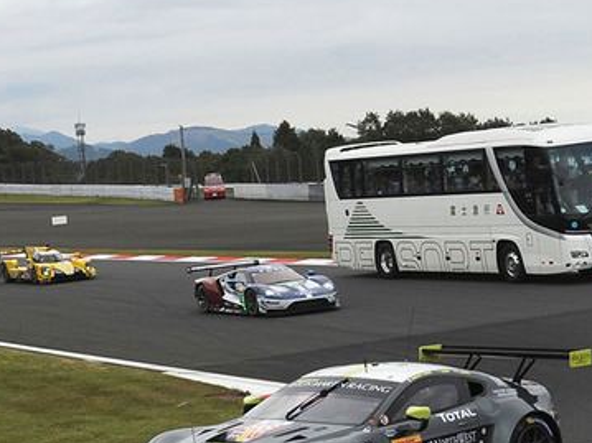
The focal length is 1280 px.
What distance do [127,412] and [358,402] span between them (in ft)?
24.7

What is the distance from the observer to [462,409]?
11.8 meters

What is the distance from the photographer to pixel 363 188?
117 feet

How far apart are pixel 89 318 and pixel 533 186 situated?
10994 mm

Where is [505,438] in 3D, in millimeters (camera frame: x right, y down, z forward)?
(1953, 2032, 11806)

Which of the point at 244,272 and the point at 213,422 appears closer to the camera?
the point at 213,422

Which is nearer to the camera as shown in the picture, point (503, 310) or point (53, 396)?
point (53, 396)

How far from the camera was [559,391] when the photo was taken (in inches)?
702

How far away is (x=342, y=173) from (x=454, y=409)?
24.8 metres

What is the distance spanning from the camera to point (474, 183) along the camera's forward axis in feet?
106

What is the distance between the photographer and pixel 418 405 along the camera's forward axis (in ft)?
37.7

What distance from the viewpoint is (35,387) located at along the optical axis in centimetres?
2064

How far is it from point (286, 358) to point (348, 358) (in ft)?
4.01

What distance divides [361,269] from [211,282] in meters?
7.45

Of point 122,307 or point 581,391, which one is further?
point 122,307

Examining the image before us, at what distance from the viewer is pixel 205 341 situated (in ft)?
83.3

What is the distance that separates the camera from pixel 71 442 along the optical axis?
15790 mm

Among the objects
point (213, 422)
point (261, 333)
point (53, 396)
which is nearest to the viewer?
point (213, 422)

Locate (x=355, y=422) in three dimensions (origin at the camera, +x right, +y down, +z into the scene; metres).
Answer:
(0.52, 1.77, 11.19)

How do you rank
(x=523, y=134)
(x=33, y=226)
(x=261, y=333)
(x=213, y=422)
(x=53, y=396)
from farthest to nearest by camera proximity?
1. (x=33, y=226)
2. (x=523, y=134)
3. (x=261, y=333)
4. (x=53, y=396)
5. (x=213, y=422)

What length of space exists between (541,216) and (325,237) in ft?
71.6

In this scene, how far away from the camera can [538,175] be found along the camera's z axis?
99.7 feet

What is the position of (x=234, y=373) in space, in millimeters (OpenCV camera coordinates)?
(-1019, 2549, 21539)
